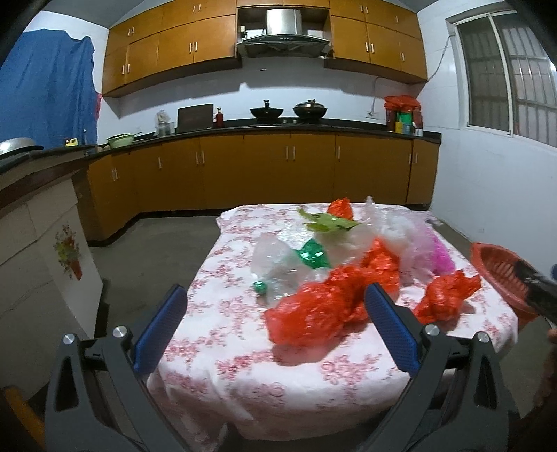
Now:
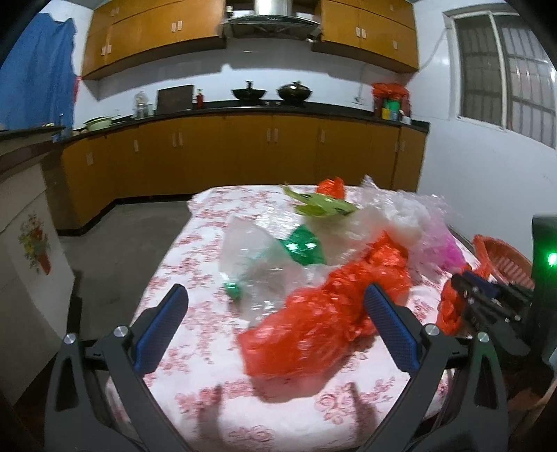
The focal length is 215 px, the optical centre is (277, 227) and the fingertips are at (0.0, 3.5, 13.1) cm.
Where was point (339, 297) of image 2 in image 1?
[335, 288]
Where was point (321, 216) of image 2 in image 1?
[326, 232]
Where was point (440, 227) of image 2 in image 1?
[427, 238]
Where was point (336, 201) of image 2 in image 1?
[339, 219]
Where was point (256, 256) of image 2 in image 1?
[277, 261]
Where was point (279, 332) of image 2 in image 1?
[289, 307]
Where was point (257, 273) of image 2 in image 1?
[278, 273]
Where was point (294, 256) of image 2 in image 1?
[306, 262]
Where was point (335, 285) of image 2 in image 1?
[332, 280]
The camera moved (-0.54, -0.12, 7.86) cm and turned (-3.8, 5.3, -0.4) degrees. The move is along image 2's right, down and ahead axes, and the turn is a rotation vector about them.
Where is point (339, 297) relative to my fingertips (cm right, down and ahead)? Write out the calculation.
Match in image 1: (335, 288)
Lens distortion: small
With the camera's turn undone = (335, 288) rotated by (3.8, -5.3, 0.4) degrees = (313, 272)
Disparity in x = 313 − 339 = -26 px
Pixels from centre = 313 − 277 = 36 px
Depth = (focal length × move right − pixels from centre × move ahead) / disparity = (215 × (-0.54) − 36 × 7.86) / (-26) = (-116.1 − 282.96) / (-26) = -399.06 / (-26) = 15.3 cm
Right of the camera ≈ 4.8 cm
Down from the camera ≈ 5.4 cm
Offset = (right, down, depth) − fingertips = (4.8, 5.4, 15.3) − (0.0, 3.5, 13.1) = (4.8, 1.9, 2.2) cm
Between the fingers? no
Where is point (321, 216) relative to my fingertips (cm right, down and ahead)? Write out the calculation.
Match in image 1: (326, 232)
Lens distortion: too large to triangulate
Depth ≈ 23.1 cm
Right of the camera = (x − centre x) × depth / focal length = (321 − 277) × 23.1 / 215 = 4.7 cm
Down from the camera = (y − centre y) × depth / focal length = (216 − 227) × 23.1 / 215 = -1.2 cm
Offset = (right, down, depth) − fingertips = (4.7, -1.2, 23.1) − (0.0, 3.5, 13.1) = (4.7, -4.7, 10.0) cm
Between the fingers? no
